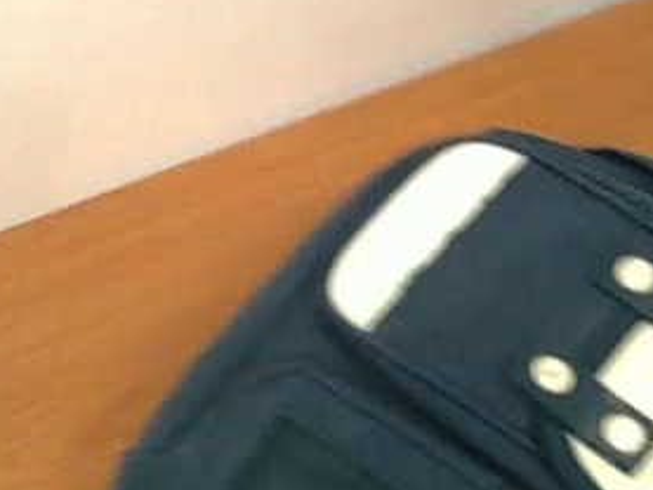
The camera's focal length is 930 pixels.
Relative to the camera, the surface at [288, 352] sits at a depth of 39 cm.
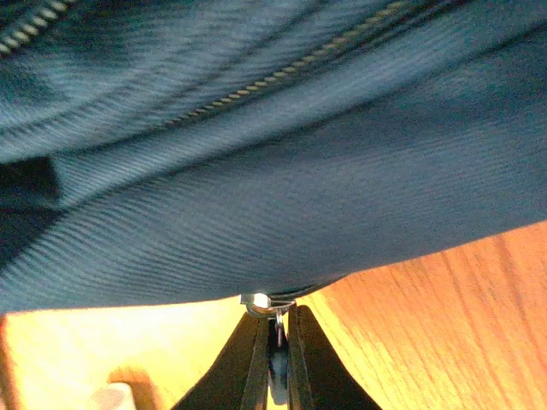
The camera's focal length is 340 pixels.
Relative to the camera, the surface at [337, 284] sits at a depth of 12 cm.
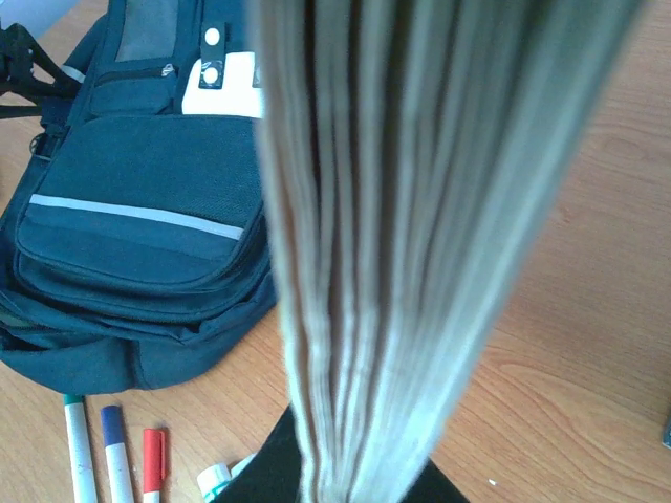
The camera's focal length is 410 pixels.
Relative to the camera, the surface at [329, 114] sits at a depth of 7 cm.
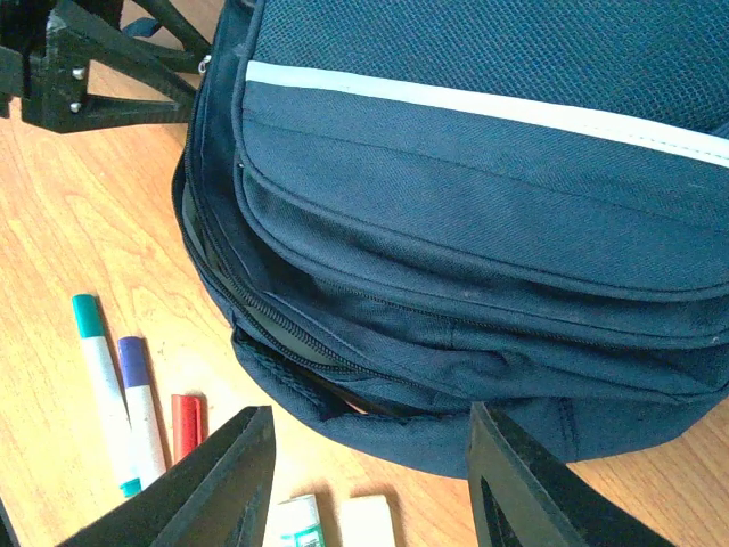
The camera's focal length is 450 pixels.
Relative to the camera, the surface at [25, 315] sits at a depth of 29 cm.
